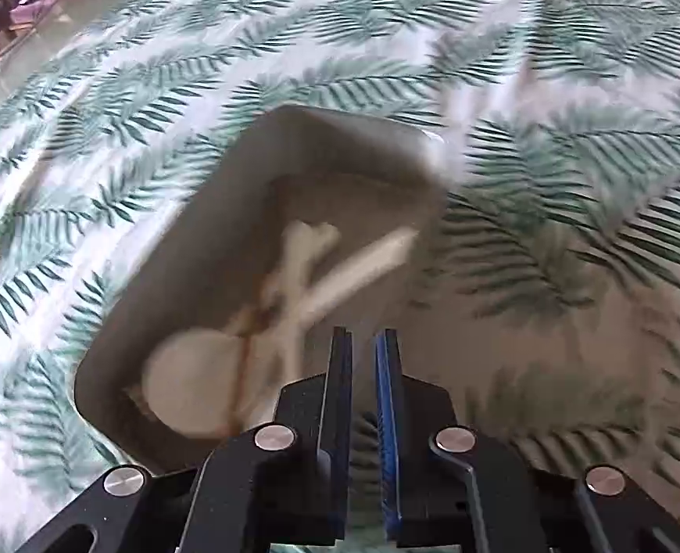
The blurred tray near 334,145 — depth? Reply in plain English. Answer: The photo places the blurred tray near 334,145 at a depth of 11.2 inches.
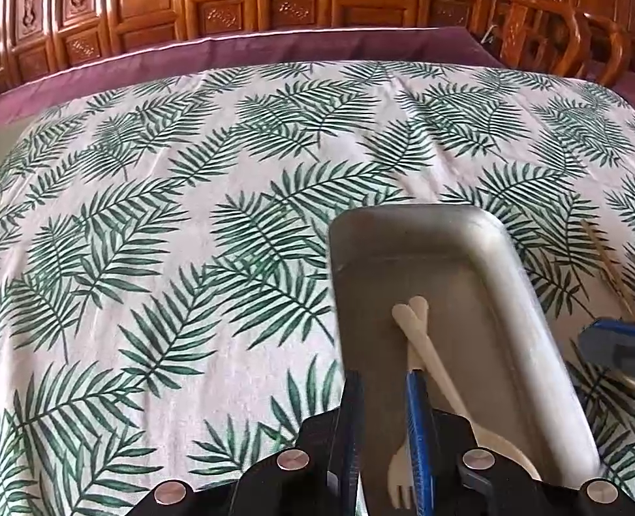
The grey metal tray near 517,296 — depth? Reply in plain English. Answer: The photo places the grey metal tray near 517,296 at a depth of 9.2 inches.
